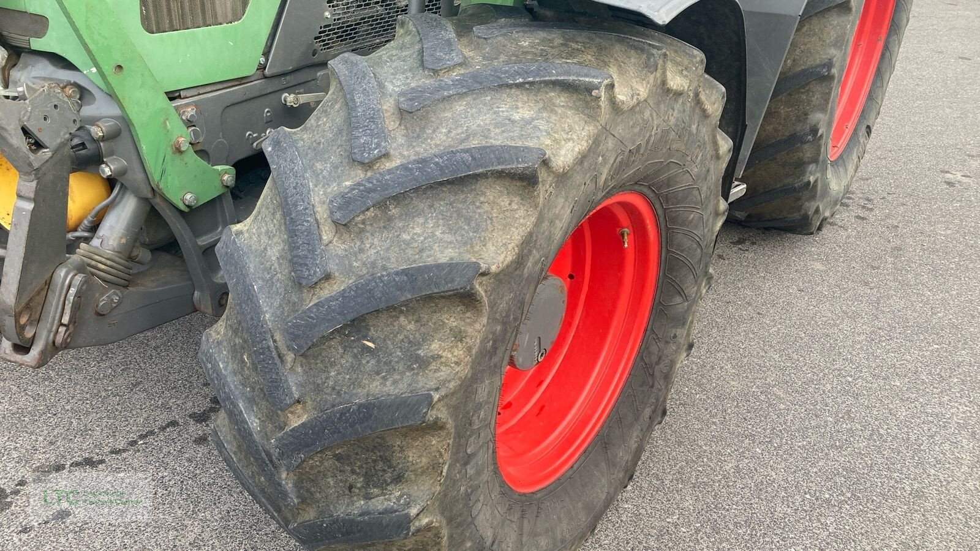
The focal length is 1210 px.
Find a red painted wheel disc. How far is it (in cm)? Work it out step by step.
Location: (581, 344)
Edges: (519, 491), (643, 197)
Size in the image = √((643 - 519)² + (491 - 197)²) = 319 px
Physical size ≈ 73.0 cm
Distance = focal length · physical size / size in the image = 1210 · 73.0 / 319 = 276.9 cm
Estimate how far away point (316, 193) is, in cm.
203.4
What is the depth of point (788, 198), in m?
3.674
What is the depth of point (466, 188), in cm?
203.8
